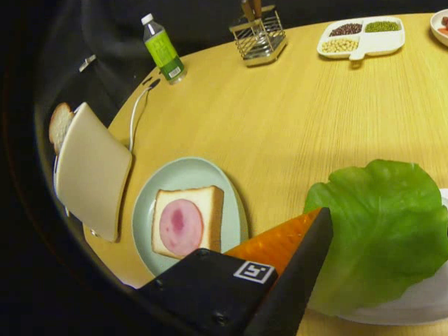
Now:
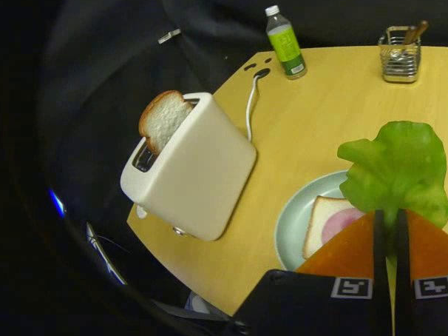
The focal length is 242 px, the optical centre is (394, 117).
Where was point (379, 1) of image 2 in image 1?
out of view
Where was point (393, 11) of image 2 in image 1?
out of view
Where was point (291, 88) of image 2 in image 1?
[170, 92]
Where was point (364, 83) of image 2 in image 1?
[228, 72]
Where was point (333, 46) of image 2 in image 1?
[217, 45]
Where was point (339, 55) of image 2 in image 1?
[218, 52]
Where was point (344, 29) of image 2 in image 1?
[224, 26]
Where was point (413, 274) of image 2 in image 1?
on the gripper
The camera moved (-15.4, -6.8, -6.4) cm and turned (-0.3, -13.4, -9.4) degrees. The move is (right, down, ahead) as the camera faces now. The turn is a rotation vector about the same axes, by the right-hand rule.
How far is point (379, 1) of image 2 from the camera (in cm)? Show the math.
Same point in image 1: out of view, so can't triangulate
Depth ≈ 60.8 cm
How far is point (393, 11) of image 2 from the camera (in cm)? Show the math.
Same point in image 1: out of view, so can't triangulate
Depth ≈ 62.7 cm
